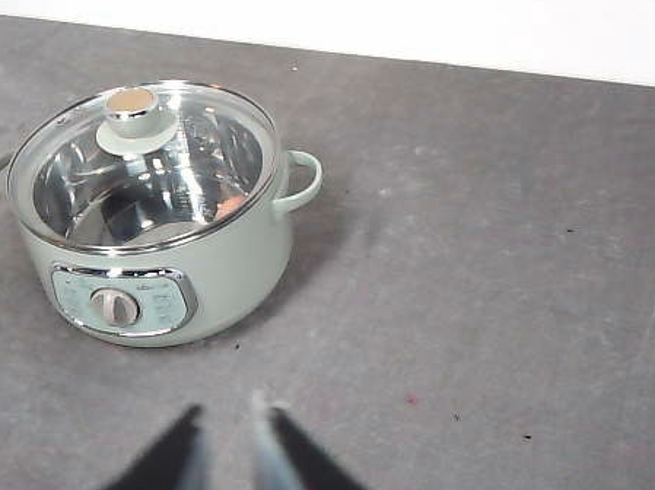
**Question:** how wide would u say the pot is
Answer in centimeters.
**Answer:** Approx. 23.9 cm.

**Question:** Which one is more distant from the lens: the grey table or the pot?
**Answer:** The grey table.

